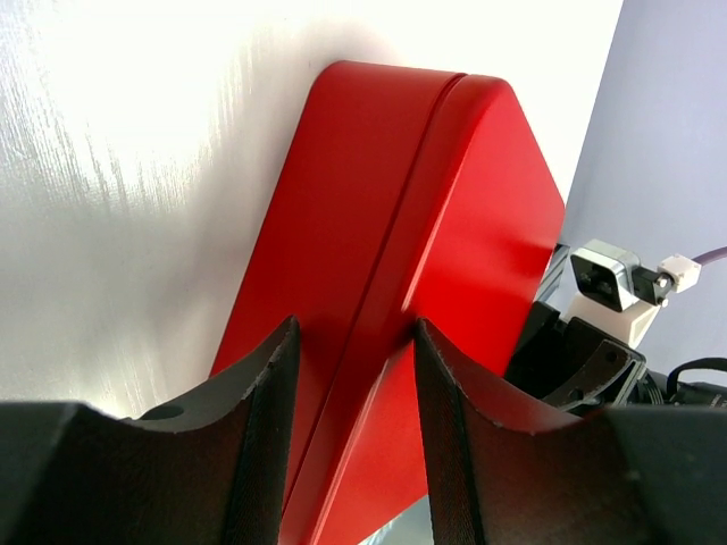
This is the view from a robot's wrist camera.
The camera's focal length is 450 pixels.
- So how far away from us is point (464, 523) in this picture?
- 7.7 centimeters
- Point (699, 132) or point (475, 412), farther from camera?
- point (699, 132)
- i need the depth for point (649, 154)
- 62.4 centimeters
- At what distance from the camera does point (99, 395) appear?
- 13.5 centimeters
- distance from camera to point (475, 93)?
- 13.2 centimeters
